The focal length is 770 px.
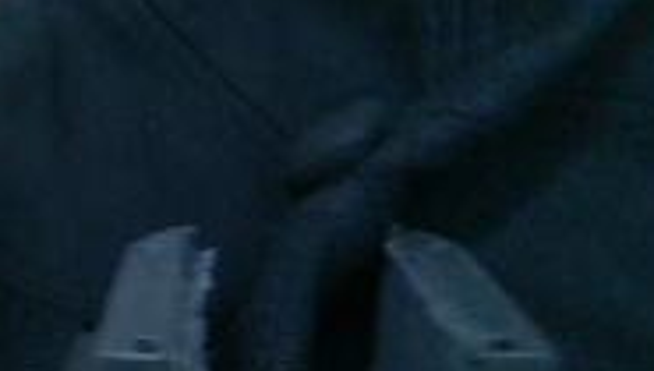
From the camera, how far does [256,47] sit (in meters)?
0.15

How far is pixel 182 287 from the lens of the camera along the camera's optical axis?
91mm

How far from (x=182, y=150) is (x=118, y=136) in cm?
1.4

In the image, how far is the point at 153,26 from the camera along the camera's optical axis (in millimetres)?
157

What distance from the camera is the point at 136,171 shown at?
0.14 metres

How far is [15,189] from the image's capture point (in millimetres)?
142

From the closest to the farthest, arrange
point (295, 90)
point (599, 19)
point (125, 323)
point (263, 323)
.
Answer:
point (125, 323) → point (263, 323) → point (599, 19) → point (295, 90)

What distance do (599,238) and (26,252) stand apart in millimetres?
99

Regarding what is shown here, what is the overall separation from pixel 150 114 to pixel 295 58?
3.0 cm

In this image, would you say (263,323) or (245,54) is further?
(245,54)

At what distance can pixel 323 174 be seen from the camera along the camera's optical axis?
133 mm

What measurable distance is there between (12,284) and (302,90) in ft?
0.21

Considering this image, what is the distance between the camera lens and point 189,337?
7.9 cm

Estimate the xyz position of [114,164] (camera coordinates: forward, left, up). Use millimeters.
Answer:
(146, 41, 4)

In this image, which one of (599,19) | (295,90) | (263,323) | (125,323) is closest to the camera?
(125,323)

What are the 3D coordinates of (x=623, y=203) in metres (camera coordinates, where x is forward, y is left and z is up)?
(0.129, -0.046, -0.003)

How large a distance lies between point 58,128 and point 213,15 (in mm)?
39

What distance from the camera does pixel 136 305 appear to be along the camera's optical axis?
0.08 metres

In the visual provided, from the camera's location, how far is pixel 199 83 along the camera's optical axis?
152mm

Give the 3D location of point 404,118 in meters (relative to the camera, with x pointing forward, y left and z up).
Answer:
(0.137, -0.013, 0.011)

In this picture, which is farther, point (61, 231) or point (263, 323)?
point (61, 231)
